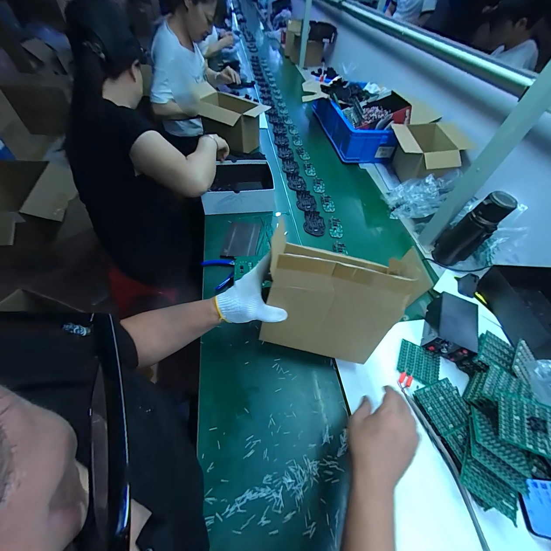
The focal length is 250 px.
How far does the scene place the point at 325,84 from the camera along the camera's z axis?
1.34 metres

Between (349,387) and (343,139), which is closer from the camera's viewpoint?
(349,387)

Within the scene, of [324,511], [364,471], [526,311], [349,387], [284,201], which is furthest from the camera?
[284,201]

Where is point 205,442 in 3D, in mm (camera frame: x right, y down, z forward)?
(-128, 306, 451)

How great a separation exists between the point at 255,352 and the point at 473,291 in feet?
2.06

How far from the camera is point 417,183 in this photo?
0.88 m

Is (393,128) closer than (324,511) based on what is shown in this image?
No

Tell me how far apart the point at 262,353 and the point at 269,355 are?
17 mm

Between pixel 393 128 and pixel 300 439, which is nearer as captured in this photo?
pixel 300 439

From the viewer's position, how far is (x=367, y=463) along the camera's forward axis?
332 mm

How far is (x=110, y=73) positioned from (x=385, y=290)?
35.42 inches

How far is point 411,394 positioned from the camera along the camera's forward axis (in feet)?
1.67

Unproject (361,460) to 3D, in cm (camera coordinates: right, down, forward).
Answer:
(11.8, 25.4, 33.7)

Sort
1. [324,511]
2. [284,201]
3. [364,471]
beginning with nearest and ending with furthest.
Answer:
1. [364,471]
2. [324,511]
3. [284,201]

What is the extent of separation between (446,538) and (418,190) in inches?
35.02

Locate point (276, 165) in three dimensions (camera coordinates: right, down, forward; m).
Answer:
(0.003, -0.458, 1.026)

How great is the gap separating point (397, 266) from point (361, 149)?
2.927 ft

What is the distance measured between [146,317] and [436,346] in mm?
613

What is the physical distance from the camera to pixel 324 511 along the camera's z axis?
15.94 inches

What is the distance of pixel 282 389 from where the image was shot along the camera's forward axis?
51.4 centimetres

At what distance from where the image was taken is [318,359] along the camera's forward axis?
1.840 ft

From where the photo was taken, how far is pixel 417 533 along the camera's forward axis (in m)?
0.40

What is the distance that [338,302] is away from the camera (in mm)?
421
